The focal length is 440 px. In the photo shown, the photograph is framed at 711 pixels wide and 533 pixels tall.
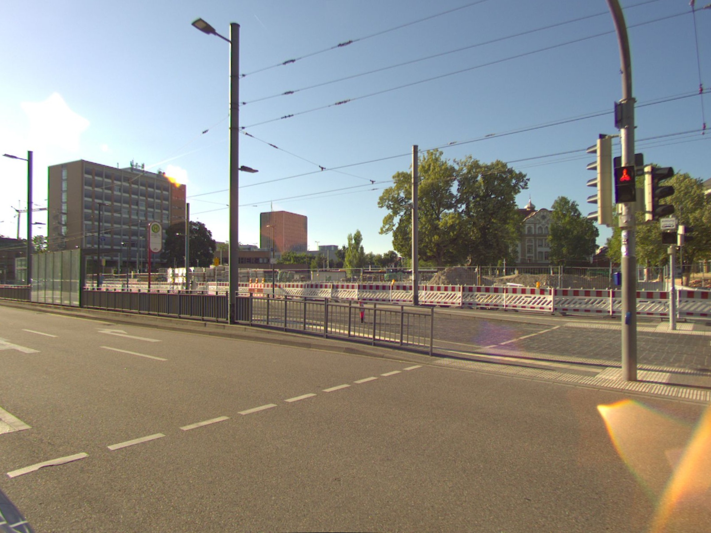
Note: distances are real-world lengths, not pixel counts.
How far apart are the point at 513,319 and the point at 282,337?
413 inches

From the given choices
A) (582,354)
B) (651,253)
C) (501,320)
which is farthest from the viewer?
(651,253)

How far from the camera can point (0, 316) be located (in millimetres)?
21578

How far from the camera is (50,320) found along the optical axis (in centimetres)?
1952

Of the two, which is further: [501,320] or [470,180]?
[470,180]

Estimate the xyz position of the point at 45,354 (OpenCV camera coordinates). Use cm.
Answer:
(-695, 191, 961)

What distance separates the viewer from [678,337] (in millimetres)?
13191

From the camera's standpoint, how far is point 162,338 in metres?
13.0

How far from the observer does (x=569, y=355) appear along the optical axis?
10.1 meters

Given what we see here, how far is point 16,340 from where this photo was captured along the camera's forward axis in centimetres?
1203

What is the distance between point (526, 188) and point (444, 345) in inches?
2430

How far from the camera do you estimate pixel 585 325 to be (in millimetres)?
16049

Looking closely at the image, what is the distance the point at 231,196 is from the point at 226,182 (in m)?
0.42

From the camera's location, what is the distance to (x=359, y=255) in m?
60.0

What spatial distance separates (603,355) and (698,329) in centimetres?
760

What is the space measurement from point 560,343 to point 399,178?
5940 centimetres

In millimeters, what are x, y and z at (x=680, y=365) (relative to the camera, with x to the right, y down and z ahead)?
(6349, 1878, 9012)

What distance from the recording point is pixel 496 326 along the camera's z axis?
16564mm

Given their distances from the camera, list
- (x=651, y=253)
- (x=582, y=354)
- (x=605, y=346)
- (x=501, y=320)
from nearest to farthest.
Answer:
(x=582, y=354), (x=605, y=346), (x=501, y=320), (x=651, y=253)

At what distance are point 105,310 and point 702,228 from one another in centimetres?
7002

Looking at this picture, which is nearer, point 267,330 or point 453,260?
point 267,330

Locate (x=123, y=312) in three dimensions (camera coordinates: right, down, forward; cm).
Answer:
(-906, 174, 1693)

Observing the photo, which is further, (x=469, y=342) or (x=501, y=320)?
(x=501, y=320)
